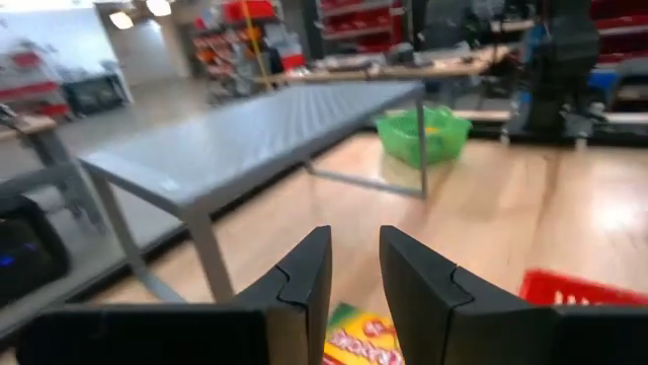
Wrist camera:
> What's the distance from my viewpoint to the stand at <253, 127>? Roughly is fine. Tell me briefly.
About 33 cm from the camera.
> Between the spot at <109, 21> and the spot at <440, 235>, which is at greater depth? Answer in a sentence.
I'd go with the spot at <109, 21>.
> Does the spot at <384, 323> fall at a range of less than 50 cm from the camera? (yes/no)
Yes.
> For this image, determine the depth of the spot at <220, 259>. Roughly is fine. Tell me briefly.
Roughly 22 cm.
> How far away from the viewer does the spot at <59, 66> sit? Roughly is fine. Tell me briefly.
About 415 cm from the camera.
> Taking 27 cm as the threshold, is the spot at <353, 209> beyond it from the camera? (yes/no)
Yes.
